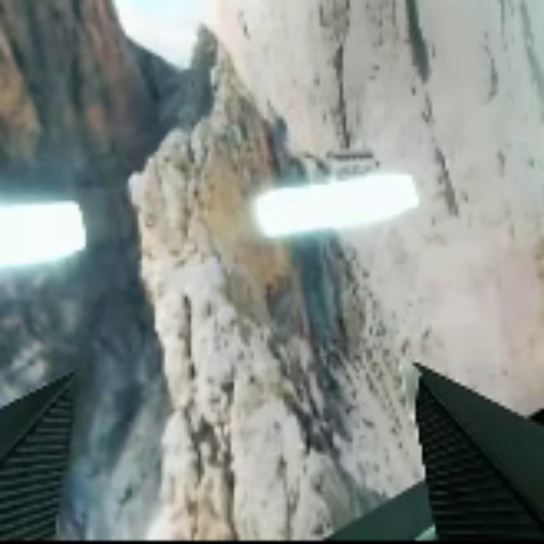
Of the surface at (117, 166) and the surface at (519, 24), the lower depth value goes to the surface at (117, 166).
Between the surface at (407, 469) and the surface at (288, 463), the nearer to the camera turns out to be the surface at (288, 463).
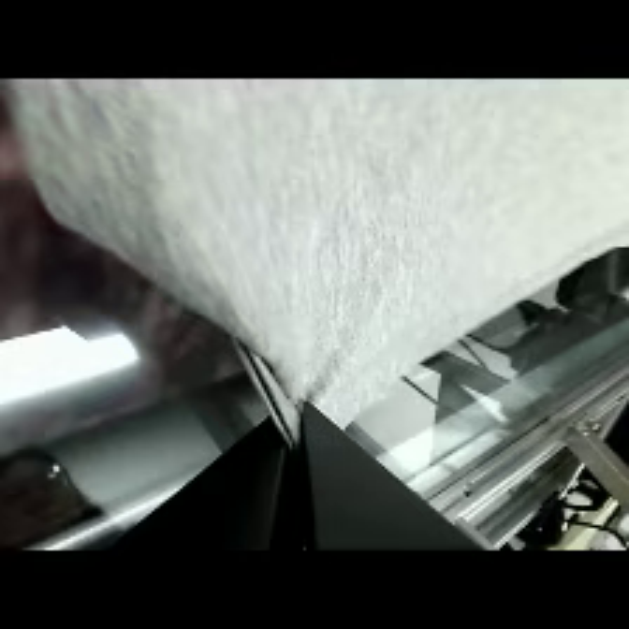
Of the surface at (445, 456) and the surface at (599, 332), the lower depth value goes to the surface at (445, 456).
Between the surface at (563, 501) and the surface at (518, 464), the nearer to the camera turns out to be the surface at (518, 464).
